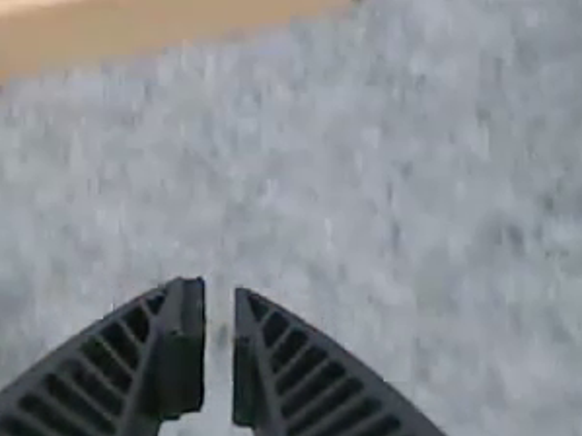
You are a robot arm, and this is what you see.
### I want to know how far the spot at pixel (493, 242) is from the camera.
0.318 m

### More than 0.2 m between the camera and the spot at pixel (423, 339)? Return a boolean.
true

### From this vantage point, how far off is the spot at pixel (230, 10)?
0.310 m

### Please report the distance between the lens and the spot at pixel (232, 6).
0.308 m

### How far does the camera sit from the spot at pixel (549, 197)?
0.318 m

